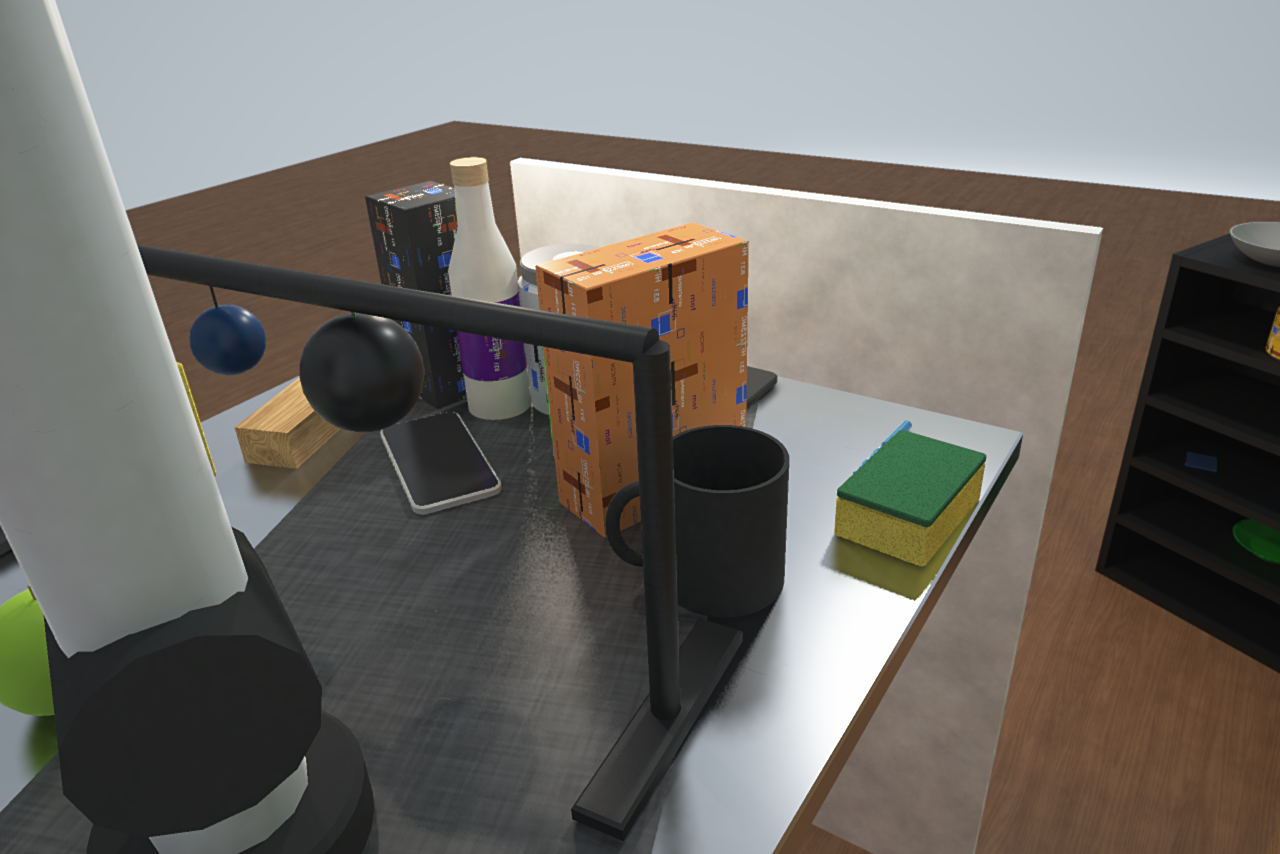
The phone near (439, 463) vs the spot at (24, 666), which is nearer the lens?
spot at (24, 666)
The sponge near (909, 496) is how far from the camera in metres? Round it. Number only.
0.65
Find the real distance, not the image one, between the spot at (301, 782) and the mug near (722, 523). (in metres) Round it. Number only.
0.27
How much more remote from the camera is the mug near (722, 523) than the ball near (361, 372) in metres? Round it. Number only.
0.09
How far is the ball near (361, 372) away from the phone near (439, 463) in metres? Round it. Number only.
0.31
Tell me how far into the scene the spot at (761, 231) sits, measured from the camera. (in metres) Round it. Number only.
1.02
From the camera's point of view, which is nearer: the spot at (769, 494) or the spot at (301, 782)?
spot at (301, 782)
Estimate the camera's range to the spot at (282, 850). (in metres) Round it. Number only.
0.43
